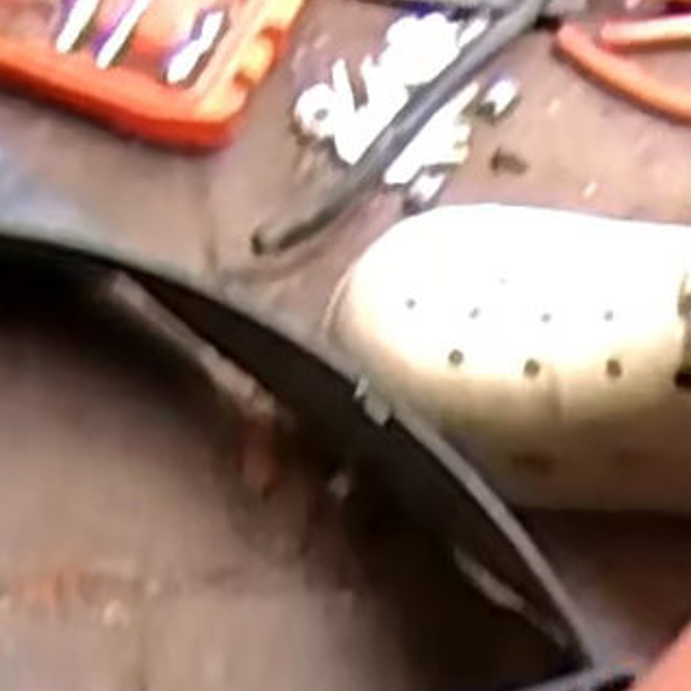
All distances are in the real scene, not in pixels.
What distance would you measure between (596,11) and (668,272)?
185 mm

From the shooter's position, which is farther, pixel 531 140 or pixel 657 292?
pixel 531 140

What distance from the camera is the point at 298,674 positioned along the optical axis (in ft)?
1.80

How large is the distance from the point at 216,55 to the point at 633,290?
0.624ft

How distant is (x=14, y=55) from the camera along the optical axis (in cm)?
64.4

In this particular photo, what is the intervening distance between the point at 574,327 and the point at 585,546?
0.08 m

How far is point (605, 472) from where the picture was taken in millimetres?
564

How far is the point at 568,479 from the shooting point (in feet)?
1.86

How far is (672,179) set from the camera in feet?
2.22

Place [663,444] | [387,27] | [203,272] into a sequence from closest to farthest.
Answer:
[663,444]
[203,272]
[387,27]

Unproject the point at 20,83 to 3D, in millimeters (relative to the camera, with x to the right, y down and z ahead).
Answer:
(-128, -103, 650)

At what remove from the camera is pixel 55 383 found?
1.950 feet

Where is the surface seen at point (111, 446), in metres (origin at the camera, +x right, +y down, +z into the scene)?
(-0.081, 0.035, 0.584)

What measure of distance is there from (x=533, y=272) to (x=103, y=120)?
0.19 m

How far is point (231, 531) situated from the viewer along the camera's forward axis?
57.2cm

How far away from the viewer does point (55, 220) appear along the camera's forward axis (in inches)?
23.16

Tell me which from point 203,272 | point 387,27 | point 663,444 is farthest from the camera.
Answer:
point 387,27

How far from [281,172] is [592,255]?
13.4 centimetres

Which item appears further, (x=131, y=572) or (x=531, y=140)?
(x=531, y=140)

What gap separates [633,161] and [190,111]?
0.18 metres

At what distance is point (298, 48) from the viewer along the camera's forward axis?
679mm

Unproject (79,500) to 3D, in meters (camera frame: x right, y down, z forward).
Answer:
(-0.091, 0.053, 0.571)

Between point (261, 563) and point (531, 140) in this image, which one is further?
point (531, 140)
